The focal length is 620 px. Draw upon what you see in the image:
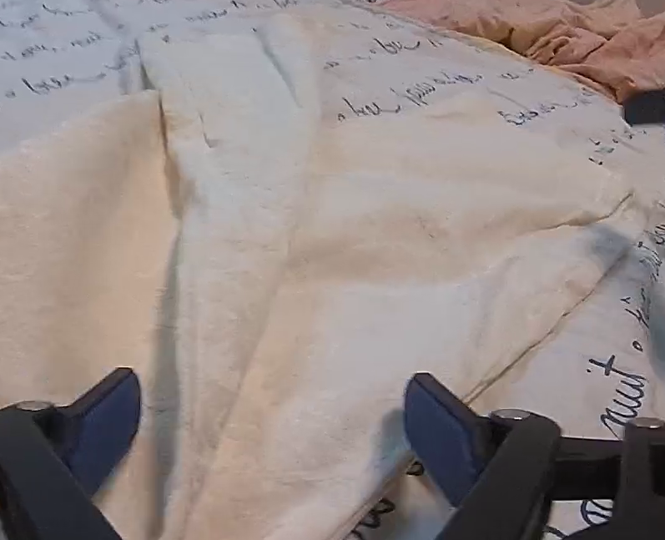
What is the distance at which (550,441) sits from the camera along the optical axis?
0.10 m

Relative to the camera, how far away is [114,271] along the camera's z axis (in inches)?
7.52

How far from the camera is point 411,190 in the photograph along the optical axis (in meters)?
0.29

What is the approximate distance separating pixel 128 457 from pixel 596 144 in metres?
0.39

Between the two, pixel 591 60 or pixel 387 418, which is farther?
pixel 591 60

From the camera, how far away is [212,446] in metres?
0.15

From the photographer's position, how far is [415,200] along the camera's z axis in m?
0.29

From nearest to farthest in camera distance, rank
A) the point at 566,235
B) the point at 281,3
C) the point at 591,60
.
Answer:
the point at 566,235 < the point at 281,3 < the point at 591,60

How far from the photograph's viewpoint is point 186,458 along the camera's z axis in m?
0.14

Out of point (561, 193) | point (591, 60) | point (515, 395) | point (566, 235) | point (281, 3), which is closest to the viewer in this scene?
point (515, 395)

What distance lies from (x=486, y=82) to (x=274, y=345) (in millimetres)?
367

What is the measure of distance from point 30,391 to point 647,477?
5.70 inches

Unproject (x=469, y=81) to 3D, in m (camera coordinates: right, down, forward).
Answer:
(0.109, -0.147, 0.466)

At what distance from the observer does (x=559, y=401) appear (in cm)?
18.1

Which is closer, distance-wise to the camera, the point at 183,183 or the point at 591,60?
the point at 183,183

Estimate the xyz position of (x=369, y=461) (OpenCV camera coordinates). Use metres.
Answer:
(0.010, 0.049, 0.155)

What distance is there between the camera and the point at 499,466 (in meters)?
0.09

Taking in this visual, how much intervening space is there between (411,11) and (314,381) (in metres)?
0.74

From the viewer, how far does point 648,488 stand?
76mm

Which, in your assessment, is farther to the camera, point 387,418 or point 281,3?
point 281,3

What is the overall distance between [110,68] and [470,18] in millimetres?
534

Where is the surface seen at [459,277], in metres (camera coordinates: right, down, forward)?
(0.050, 0.003, 0.240)

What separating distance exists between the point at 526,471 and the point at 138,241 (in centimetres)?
15.7
